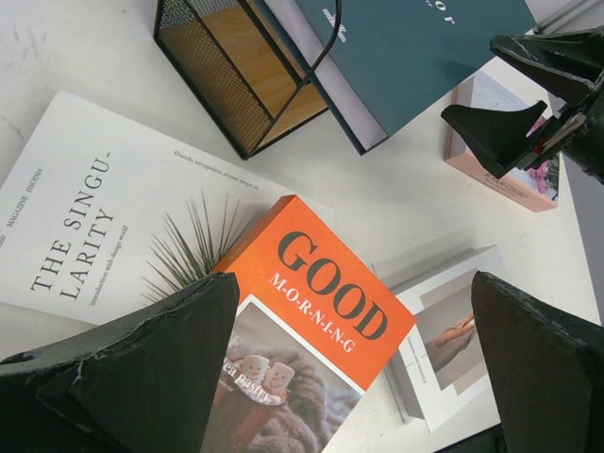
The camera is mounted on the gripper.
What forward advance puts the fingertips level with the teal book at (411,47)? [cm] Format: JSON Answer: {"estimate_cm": 24}
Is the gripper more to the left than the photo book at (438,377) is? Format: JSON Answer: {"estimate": true}
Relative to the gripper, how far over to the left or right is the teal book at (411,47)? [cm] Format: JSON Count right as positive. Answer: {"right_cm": 4}
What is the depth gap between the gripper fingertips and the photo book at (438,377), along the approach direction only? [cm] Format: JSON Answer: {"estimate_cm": 9}
